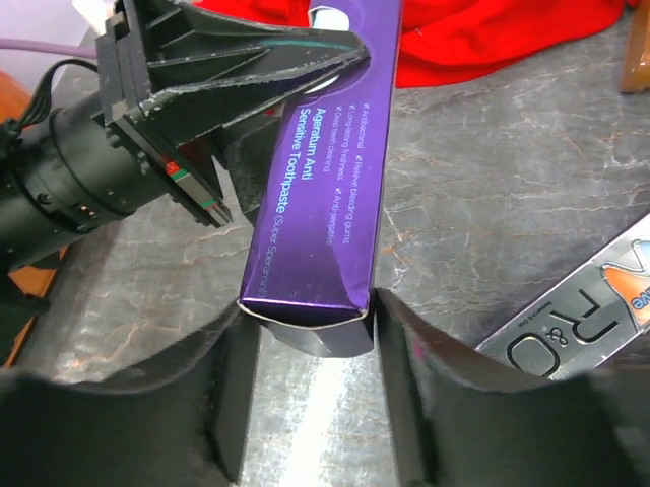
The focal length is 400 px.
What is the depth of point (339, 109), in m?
0.143
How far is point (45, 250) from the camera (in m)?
0.197
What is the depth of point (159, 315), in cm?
35.7
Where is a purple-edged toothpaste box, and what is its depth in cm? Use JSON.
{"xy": [310, 266], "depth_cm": 11.7}
